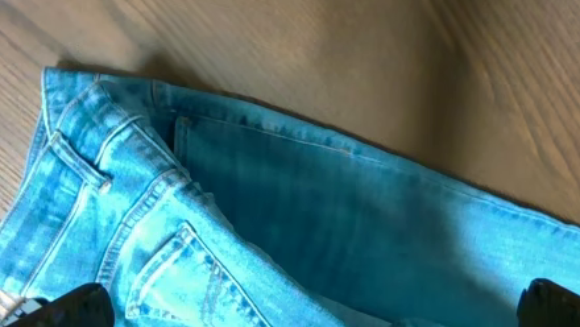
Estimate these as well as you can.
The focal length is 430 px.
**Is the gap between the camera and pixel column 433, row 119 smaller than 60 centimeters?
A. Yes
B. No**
A

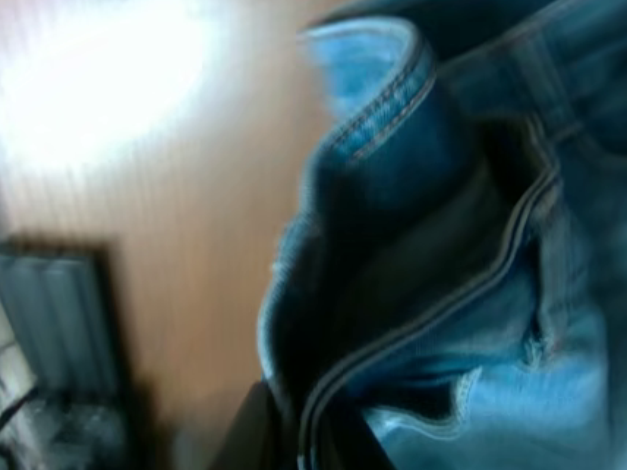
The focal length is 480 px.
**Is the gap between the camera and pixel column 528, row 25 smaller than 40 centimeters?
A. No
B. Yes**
B

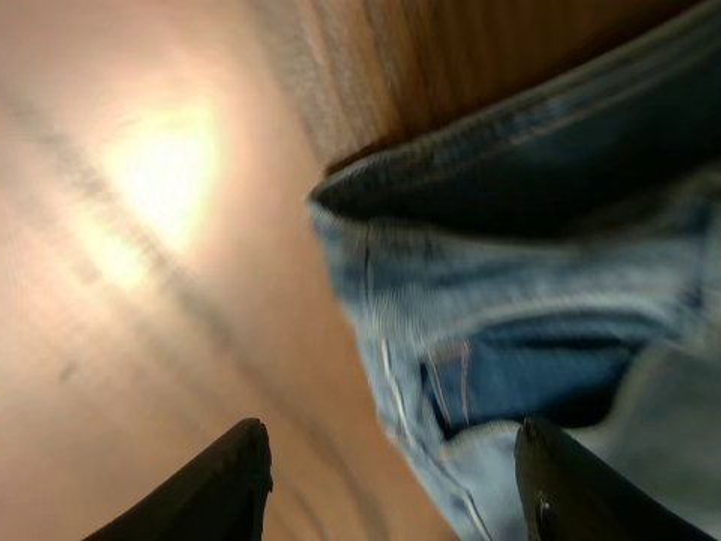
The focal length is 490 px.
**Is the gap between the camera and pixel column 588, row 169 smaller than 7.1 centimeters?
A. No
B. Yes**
A

